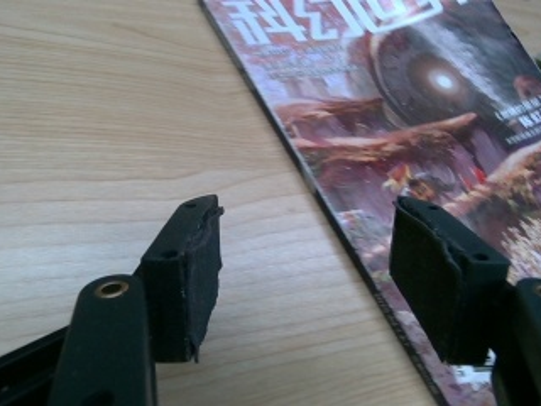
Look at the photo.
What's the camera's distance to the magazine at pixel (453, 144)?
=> 8.3 inches
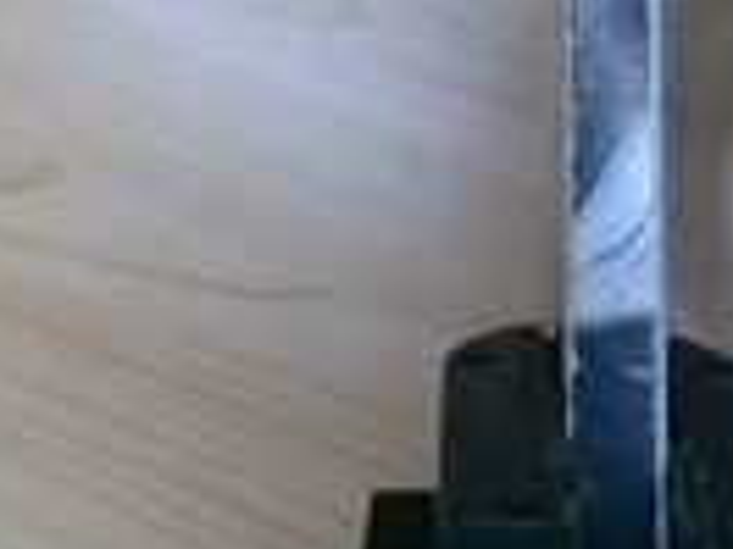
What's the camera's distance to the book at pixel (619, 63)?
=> 3.4 inches
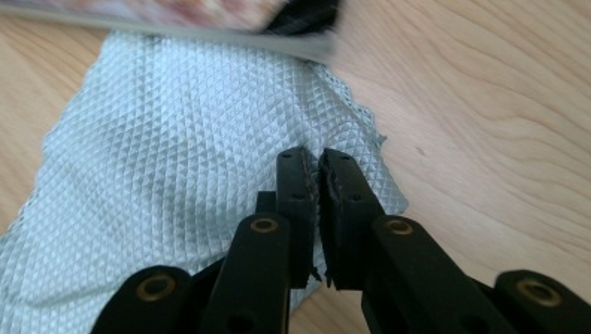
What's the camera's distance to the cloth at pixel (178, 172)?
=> 3.6 inches
